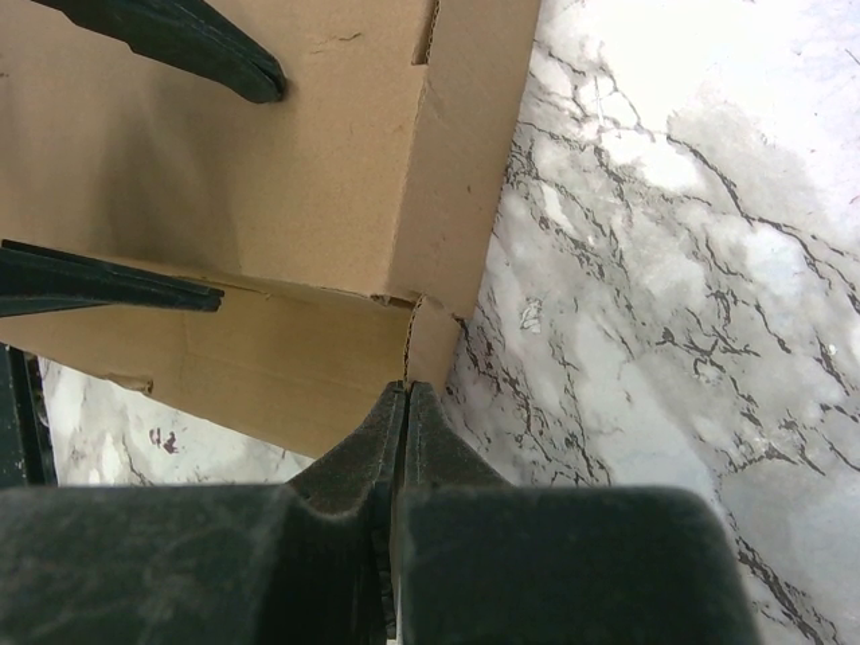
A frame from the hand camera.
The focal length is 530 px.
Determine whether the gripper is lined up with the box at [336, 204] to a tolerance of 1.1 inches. no
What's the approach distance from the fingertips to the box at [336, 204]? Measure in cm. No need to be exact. roughly 4 centimetres
